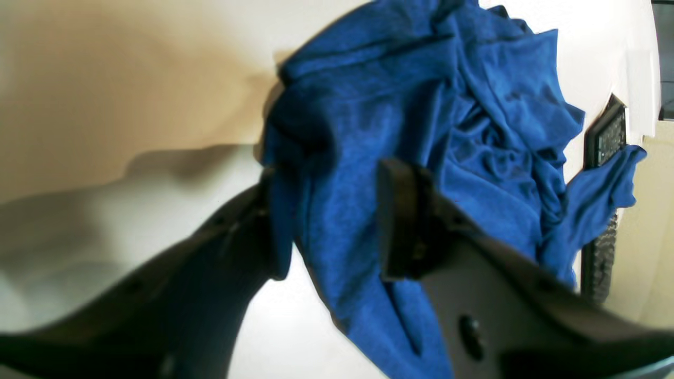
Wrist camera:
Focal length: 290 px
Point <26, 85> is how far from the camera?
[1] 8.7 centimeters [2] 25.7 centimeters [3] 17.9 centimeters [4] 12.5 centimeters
[1]
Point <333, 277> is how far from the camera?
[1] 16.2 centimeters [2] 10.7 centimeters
[1]
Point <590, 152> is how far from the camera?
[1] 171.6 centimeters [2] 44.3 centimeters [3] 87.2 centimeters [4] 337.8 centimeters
[2]
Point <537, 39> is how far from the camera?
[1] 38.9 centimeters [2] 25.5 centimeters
[2]
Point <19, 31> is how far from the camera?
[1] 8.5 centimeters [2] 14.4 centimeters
[1]
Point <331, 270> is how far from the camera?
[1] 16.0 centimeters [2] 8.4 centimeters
[1]
